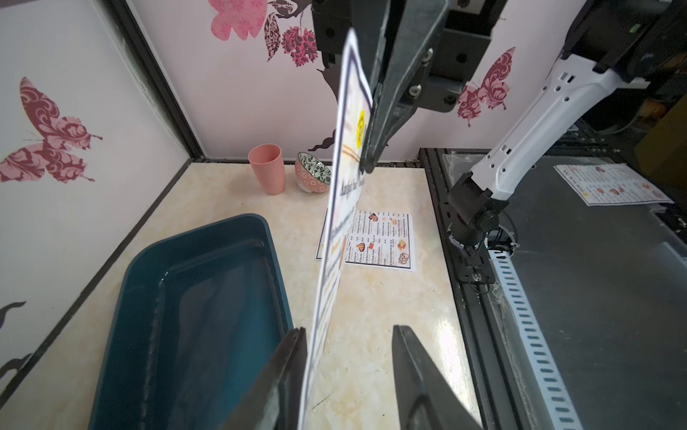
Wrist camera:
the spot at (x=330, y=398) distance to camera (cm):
36
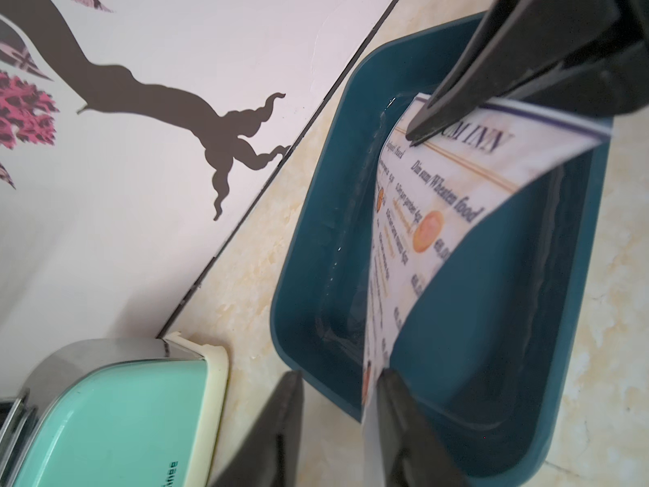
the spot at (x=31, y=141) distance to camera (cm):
35
